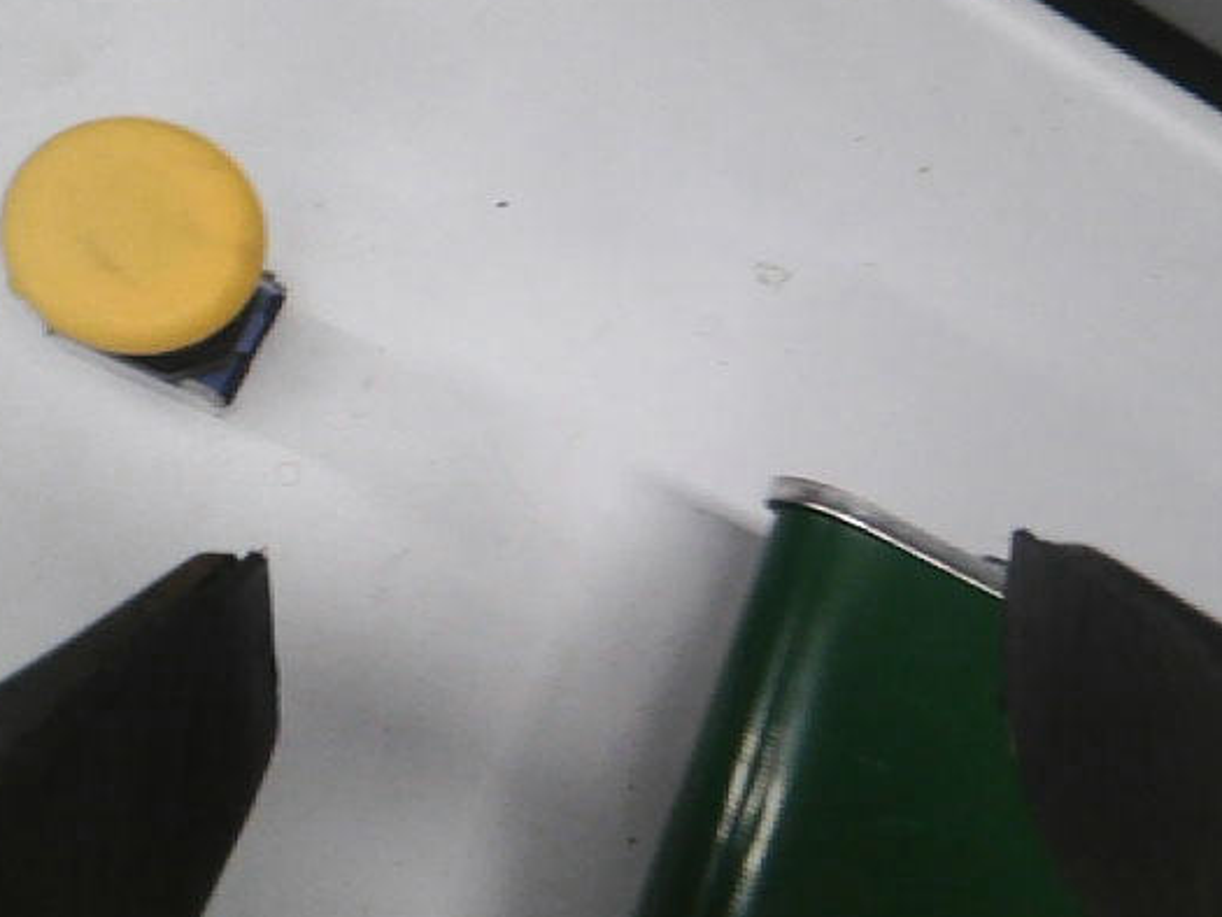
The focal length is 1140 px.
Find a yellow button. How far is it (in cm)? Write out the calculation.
Position in the image: (131, 224)
Endpoints: (133, 119), (133, 352)
Size in the image = 352 - 119 = 233 px
True size ~ 3.7 cm
Distance from the camera = focal length * true size / size in the image = 1140 * 3.7 / 233 = 18.1 cm
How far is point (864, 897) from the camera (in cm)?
19.5
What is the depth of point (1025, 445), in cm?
30.3
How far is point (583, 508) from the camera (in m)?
0.265
